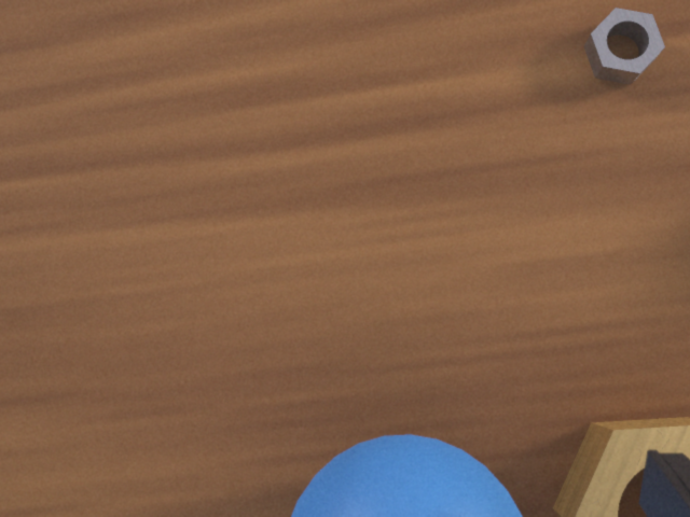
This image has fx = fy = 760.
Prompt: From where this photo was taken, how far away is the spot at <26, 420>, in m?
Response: It's about 0.163 metres away.

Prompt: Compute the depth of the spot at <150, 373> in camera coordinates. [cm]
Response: Depth: 16.2 centimetres.

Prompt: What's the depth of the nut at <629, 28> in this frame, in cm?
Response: About 16.0 centimetres.

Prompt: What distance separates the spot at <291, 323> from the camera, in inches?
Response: It's roughly 6.3 inches from the lens.

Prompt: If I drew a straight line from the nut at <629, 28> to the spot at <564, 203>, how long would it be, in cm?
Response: Somewhere around 3.9 centimetres.

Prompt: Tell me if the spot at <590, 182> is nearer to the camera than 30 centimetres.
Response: yes

